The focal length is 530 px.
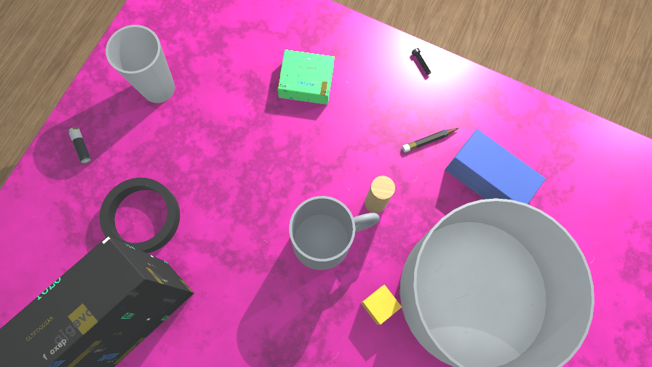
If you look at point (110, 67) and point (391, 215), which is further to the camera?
point (110, 67)

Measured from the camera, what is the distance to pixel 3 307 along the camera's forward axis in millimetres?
676

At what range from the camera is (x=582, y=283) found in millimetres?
603

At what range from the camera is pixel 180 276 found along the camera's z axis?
2.270 feet

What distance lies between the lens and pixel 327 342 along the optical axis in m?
0.675

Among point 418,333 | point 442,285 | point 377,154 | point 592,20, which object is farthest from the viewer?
point 592,20

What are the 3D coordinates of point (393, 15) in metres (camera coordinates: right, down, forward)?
(0.198, -0.493, 1.558)

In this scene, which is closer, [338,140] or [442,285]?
[442,285]

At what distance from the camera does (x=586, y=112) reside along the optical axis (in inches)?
30.16

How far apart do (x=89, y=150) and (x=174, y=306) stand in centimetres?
25.4

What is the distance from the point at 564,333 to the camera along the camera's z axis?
0.616m

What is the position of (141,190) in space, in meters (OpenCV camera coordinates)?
(-0.251, 0.009, 0.720)

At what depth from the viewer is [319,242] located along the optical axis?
70.3cm

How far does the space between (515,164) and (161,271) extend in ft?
1.496

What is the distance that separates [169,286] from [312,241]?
0.668 ft

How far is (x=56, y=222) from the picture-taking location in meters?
0.706

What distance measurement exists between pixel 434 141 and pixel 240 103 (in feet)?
0.921

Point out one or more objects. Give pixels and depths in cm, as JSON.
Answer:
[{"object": "battery", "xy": [79, 145], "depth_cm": 72.0}, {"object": "pot", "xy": [498, 287], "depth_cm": 69.4}, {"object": "box", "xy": [305, 76], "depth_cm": 73.6}, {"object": "mug", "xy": [325, 231], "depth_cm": 70.8}]
